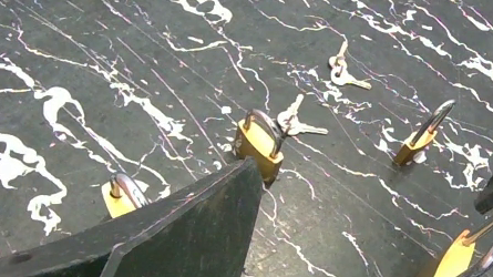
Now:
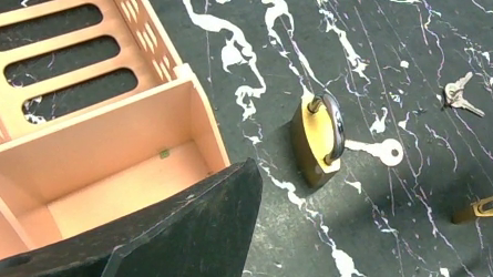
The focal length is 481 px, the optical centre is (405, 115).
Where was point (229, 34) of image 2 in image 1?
[1, 146]
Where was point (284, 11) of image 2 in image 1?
[66, 100]
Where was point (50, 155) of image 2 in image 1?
out of view
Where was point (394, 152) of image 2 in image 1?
hidden
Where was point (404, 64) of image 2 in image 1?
[226, 110]
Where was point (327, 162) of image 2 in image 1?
hidden
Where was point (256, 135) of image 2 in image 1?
hidden
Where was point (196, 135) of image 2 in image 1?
out of view
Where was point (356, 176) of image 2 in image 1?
hidden
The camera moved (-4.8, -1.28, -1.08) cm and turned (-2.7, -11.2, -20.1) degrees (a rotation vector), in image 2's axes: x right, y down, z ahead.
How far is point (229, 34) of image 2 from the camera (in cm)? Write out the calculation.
In image 1: (1, 146)
Lens distortion: too large to triangulate
Depth ~ 32.2 cm
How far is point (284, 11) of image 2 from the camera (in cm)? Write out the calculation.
In image 1: (66, 100)
Lens distortion: too large to triangulate
Depth ~ 34.3 cm
